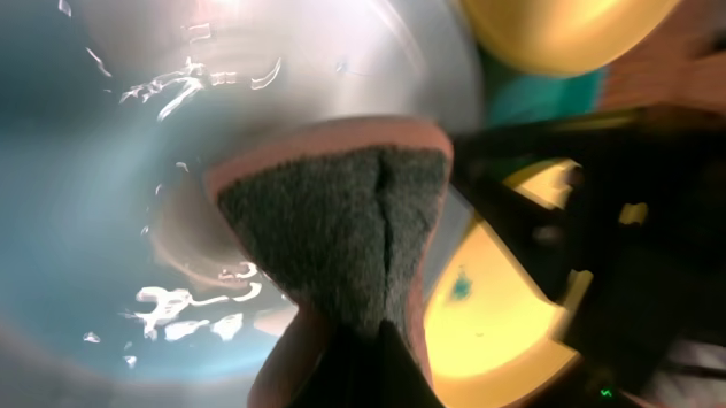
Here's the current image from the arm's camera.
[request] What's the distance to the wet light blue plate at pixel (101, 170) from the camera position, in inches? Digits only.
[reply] 4.1
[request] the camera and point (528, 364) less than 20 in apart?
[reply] Yes.
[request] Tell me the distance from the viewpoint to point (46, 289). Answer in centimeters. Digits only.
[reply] 10.7
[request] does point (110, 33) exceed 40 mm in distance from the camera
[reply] Yes.
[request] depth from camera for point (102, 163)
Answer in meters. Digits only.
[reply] 0.104
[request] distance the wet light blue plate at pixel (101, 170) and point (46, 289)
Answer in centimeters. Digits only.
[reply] 3.9
